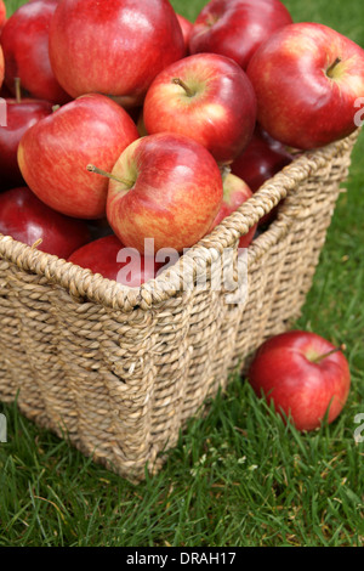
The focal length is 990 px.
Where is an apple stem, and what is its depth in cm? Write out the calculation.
Pixel: (108, 175)
Edges: (86, 167), (132, 185)
Span in the image = sqrt((132 - 86)^2 + (185 - 167)^2) = 49 px
Actual span ≈ 2.9 cm
Distance = focal length * actual span / span in the image = 990 * 2.9 / 49 = 58.6 cm
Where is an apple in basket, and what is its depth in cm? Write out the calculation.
Pixel: (163, 192)
Edges: (118, 237), (206, 150)
Span in the image = sqrt((206 - 118)^2 + (237 - 150)^2) = 124 px
Actual span ≈ 7.3 cm
Distance = focal length * actual span / span in the image = 990 * 7.3 / 124 = 58.3 cm
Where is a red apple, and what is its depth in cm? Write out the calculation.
Pixel: (74, 152)
Edges: (45, 203), (109, 99)
Span in the image = sqrt((109 - 45)^2 + (203 - 99)^2) = 122 px
Actual span ≈ 7.5 cm
Distance = focal length * actual span / span in the image = 990 * 7.5 / 122 = 60.9 cm
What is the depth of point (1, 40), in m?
0.694
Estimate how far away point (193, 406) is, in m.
0.693
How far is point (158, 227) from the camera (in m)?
0.580
